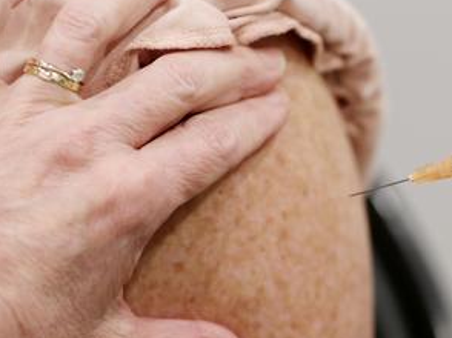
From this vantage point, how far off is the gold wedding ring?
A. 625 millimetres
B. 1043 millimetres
A

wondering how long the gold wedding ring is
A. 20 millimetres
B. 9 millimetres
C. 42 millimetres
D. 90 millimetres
A

